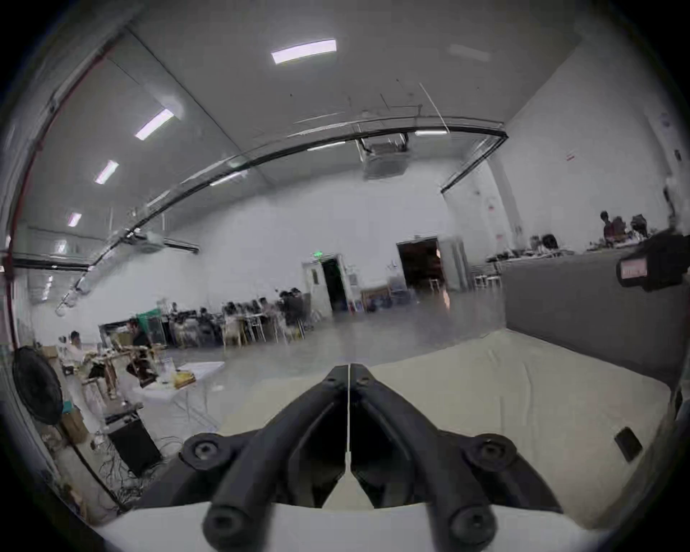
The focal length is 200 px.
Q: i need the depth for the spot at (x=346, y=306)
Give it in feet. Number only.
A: 23.9
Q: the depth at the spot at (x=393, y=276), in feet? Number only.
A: 23.1
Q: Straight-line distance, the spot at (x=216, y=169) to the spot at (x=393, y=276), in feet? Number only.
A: 22.2
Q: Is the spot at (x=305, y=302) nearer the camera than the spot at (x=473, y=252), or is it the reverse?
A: spot at (x=305, y=302)
